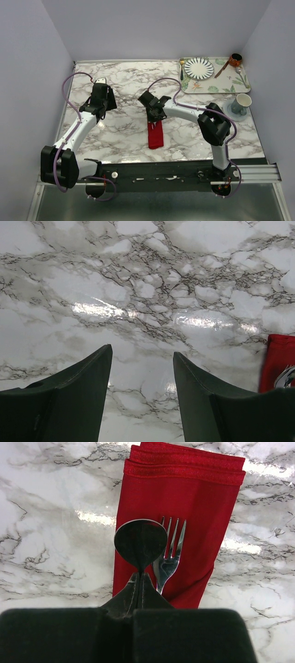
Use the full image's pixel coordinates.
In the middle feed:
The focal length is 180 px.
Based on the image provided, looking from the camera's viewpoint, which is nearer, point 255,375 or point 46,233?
point 46,233

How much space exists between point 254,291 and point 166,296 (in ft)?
0.460

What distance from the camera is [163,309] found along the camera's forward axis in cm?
27.1

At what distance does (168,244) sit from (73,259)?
138 mm

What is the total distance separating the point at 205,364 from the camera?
0.918 feet

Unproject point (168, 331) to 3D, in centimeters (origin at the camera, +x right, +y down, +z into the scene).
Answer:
(3.2, 0.0, 27.3)

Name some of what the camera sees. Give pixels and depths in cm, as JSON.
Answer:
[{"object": "bare marble table", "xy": [137, 280], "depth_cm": 26.6}]

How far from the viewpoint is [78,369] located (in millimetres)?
101

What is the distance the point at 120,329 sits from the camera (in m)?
0.265

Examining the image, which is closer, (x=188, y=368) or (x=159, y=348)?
(x=188, y=368)

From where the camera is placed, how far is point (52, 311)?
25.5cm

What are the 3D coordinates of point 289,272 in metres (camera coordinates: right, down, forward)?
(0.227, -0.094, 0.289)

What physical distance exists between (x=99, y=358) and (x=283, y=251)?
12.98 inches

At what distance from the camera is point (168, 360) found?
27.4 cm

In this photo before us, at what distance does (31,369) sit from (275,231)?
0.421m

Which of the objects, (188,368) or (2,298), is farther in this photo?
(2,298)

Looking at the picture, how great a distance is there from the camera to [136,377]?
0.886 ft

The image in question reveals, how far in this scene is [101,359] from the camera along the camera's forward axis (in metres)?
0.124
